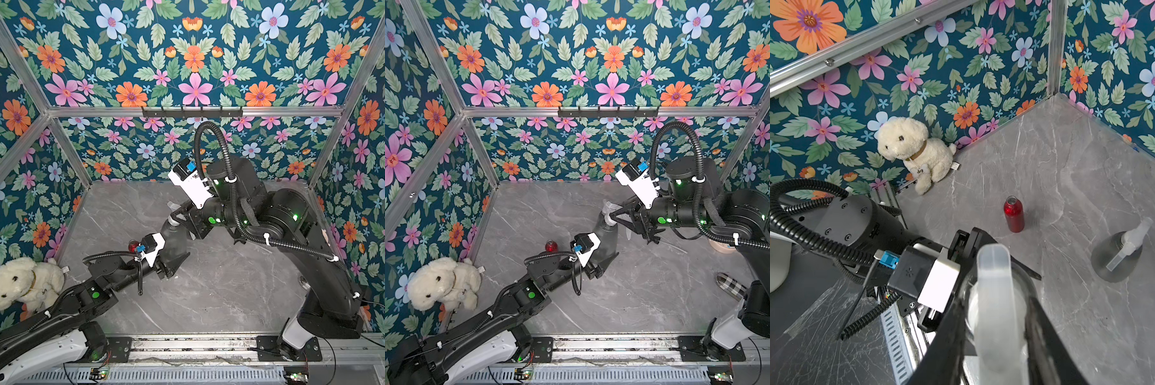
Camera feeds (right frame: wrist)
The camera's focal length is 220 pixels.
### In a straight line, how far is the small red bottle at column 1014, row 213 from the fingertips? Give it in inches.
16.7 inches

